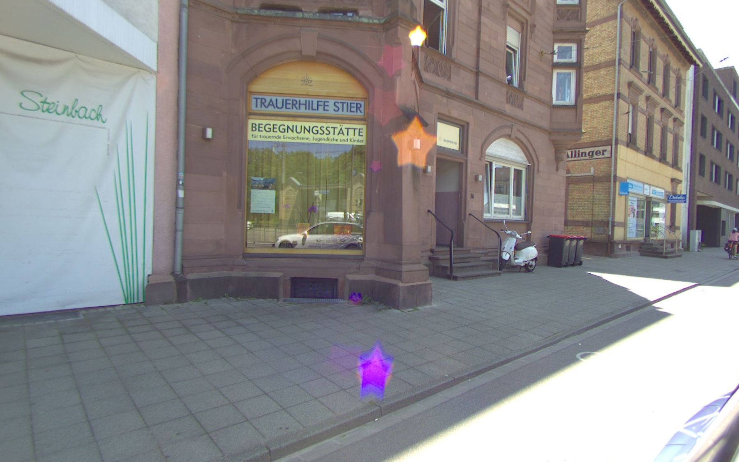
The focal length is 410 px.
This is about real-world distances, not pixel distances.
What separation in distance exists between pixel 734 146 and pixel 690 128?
19.9 m

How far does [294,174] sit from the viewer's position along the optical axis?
7495mm

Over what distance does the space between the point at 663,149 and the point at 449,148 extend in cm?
2052

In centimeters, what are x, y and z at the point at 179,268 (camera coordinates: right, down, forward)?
(-288, 54, 615)

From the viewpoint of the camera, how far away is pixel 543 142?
13969mm

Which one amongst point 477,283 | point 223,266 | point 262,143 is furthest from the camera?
point 477,283

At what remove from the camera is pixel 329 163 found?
7.61 metres

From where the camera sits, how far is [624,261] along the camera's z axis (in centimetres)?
1771

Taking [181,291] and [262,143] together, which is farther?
[262,143]

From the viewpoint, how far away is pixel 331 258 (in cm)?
711

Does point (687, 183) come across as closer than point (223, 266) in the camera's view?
No

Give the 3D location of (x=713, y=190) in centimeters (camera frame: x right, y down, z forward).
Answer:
(2835, -322, 3410)

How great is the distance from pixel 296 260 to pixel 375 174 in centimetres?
196

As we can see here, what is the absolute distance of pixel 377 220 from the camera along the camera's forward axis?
23.0 feet

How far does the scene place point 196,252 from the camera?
643cm

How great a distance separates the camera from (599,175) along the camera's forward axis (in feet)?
65.5

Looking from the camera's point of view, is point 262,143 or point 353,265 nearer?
point 353,265

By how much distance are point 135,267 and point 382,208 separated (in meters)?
3.87

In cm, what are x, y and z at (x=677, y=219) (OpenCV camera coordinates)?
(2036, -72, 2732)

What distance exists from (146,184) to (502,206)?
408 inches

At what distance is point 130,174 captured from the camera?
5.77 m

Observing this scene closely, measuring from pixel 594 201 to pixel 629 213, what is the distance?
189 centimetres

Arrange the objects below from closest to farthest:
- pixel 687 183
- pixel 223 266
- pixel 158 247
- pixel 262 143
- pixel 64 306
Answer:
pixel 64 306, pixel 158 247, pixel 223 266, pixel 262 143, pixel 687 183
